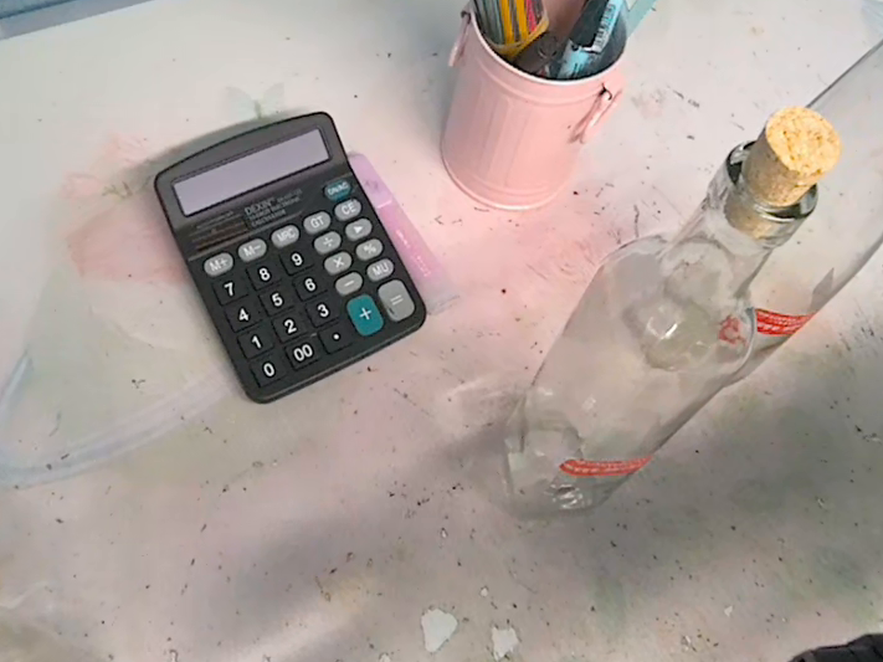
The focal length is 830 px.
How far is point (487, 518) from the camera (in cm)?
46.6
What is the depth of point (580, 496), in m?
0.435
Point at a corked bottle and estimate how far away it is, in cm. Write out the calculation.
Location: (651, 350)
Endpoints: (612, 256), (731, 380)
Apparent size = √((731 − 612)² + (380 − 256)²) = 172 px
Physical size ≈ 6.5 cm
Distance from the camera = focal length × physical size ÷ apparent size = 830 × 6.5 ÷ 172 = 31.4 cm
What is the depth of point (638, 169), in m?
0.593
